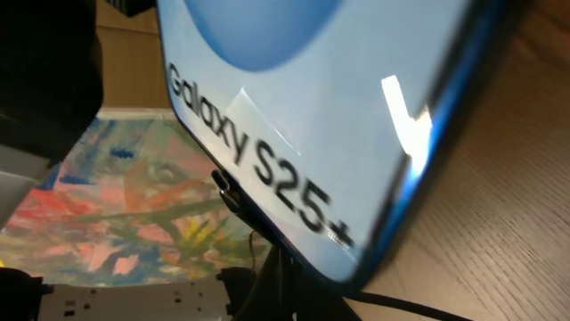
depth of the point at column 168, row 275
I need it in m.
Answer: 1.362 m
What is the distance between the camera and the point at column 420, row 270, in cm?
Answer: 30.4 cm
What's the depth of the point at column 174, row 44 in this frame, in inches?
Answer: 2.7 in
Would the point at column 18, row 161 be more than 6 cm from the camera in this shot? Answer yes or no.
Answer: Yes
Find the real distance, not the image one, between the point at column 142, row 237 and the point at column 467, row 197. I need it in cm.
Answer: 113.5 cm
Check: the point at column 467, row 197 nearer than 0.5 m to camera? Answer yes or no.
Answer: Yes
